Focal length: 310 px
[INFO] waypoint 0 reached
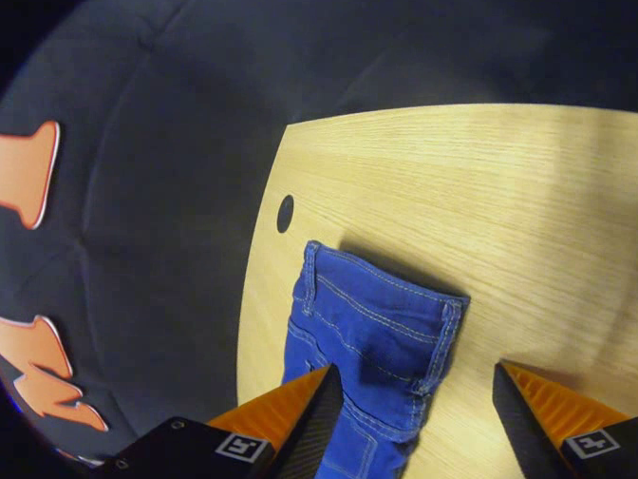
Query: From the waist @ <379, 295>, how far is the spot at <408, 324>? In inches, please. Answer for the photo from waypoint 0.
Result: 1.0 inches
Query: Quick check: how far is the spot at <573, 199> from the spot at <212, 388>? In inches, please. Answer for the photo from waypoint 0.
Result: 24.7 inches
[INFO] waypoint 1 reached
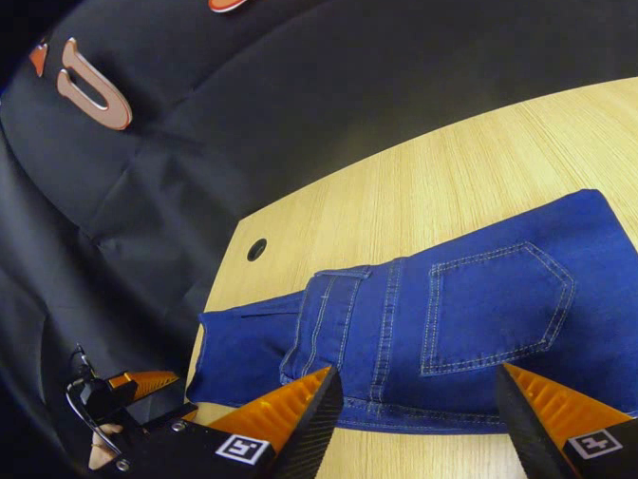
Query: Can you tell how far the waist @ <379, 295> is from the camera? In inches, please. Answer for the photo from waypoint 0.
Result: 6.4 inches
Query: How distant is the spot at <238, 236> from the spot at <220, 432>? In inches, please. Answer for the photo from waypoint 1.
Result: 24.6 inches
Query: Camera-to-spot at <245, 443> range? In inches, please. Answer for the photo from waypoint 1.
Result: 2.9 inches
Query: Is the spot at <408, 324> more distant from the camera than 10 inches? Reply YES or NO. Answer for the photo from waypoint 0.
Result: NO
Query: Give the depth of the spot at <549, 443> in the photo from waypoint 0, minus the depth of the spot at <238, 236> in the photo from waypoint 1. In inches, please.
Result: -24.8 inches
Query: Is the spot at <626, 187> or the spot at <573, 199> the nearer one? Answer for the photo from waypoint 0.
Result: The spot at <626, 187>
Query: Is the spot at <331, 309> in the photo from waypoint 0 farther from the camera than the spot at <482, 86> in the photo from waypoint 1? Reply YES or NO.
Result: NO
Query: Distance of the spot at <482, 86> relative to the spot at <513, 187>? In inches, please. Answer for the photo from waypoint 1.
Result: 7.7 inches
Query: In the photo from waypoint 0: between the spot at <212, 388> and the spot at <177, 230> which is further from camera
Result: The spot at <212, 388>
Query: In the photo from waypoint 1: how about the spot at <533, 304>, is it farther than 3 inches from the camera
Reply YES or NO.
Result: YES
